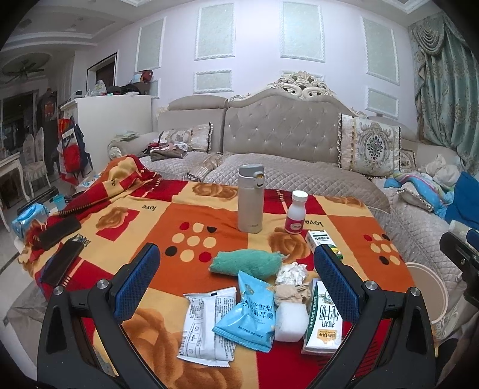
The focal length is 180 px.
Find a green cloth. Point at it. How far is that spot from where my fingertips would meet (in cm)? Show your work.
Where the fingertips would meet: at (236, 243), depth ≈ 13.1 cm
Green cloth: at (260, 264), depth ≈ 30.6 cm
Ahead = object depth - fingertip depth = 30.6 - 13.1 = 17.5 cm
Right of the fingertips ≈ 4.1 cm
Down from the fingertips ≈ 8.5 cm
Straight-line distance = √(ahead² + right² + down²) = √(17.5² + 4.1² + 8.5²) = 19.9 cm
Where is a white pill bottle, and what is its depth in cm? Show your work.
Location: (296, 211)
Opposite edges: (292, 234), (300, 190)
Apparent size = √((300 - 292)² + (234 - 190)²) = 45 px
Actual size ≈ 11.3 cm
Distance from the camera = focal length × actual size / apparent size = 180 × 11.3 / 45 = 45.2 cm
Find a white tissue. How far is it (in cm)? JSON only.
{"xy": [292, 315], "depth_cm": 20.5}
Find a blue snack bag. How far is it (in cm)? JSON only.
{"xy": [248, 324], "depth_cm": 20.6}
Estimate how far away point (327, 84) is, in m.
1.515
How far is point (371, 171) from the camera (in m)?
1.323
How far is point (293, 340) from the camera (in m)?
0.183
